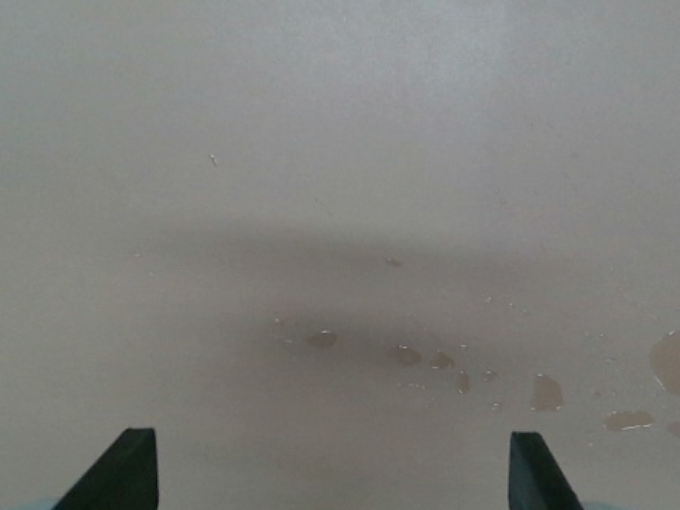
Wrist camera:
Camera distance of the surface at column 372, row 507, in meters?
0.580 meters
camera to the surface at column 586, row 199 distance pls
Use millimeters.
499 millimeters
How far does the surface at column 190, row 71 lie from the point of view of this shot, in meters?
0.503 meters
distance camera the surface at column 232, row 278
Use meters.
0.541 meters
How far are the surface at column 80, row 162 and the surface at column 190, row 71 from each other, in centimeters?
12.7 centimeters
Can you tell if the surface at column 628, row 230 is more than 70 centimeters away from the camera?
no
